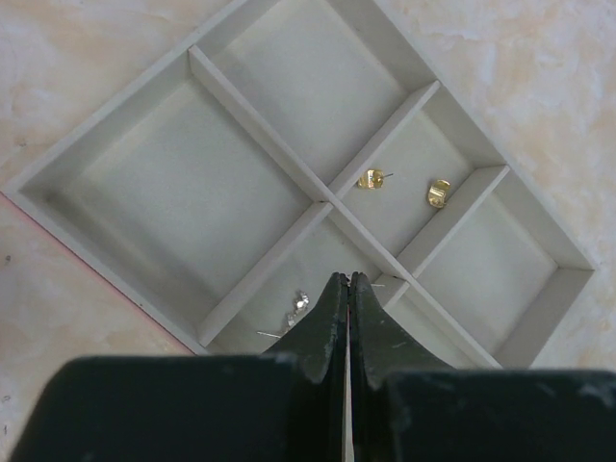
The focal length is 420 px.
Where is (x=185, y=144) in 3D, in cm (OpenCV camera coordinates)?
(-5.4, -3.8, 19.2)

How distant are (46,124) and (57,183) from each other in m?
0.025

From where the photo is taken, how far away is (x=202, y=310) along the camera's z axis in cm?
19.2

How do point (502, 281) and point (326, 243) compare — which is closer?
point (326, 243)

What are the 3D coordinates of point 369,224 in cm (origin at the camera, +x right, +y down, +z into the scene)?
(3.1, -0.3, 21.0)

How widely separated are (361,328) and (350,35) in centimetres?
17.0

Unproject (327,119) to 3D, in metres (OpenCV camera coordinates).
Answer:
(0.010, -0.055, 0.206)

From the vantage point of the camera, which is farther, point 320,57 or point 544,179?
point 544,179

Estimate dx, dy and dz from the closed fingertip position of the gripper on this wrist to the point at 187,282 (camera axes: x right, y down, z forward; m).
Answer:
(-0.068, 0.004, 0.042)

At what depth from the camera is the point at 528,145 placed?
0.234 meters

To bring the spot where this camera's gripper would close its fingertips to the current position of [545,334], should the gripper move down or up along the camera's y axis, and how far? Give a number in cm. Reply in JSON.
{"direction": "down", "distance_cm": 3.5}

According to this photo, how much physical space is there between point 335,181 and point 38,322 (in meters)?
0.139

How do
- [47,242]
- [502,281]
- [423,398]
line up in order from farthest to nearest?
[502,281], [47,242], [423,398]

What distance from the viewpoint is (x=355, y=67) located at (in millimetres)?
210

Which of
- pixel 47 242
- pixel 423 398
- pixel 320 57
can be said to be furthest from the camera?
pixel 320 57

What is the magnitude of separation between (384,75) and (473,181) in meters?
0.073

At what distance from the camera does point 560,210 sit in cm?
23.8

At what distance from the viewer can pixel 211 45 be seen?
0.594ft

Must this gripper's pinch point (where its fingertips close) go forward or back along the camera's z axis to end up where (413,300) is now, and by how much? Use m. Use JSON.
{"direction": "forward", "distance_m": 0.056}

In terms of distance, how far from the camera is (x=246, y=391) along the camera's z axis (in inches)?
1.26

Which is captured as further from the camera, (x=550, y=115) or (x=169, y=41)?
(x=550, y=115)

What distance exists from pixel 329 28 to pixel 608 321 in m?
0.243

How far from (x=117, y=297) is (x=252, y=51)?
0.414ft

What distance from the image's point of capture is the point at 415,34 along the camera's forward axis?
219mm

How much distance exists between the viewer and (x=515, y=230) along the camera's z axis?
230 mm

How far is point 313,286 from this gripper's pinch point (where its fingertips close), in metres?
0.057

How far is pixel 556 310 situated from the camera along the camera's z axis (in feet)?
0.692
